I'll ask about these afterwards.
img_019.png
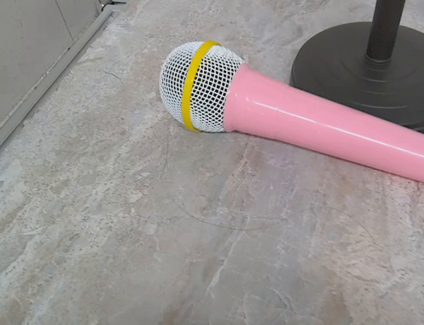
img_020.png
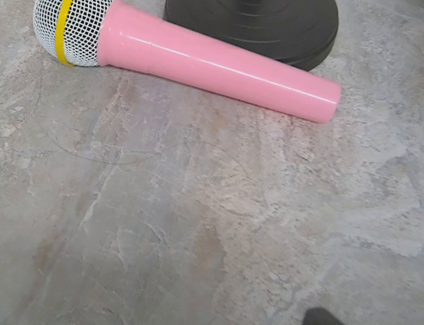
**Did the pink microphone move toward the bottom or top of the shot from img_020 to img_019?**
bottom

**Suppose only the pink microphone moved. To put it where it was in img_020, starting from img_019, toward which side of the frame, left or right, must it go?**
left

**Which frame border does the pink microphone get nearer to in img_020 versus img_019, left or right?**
left

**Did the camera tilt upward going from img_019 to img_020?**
no

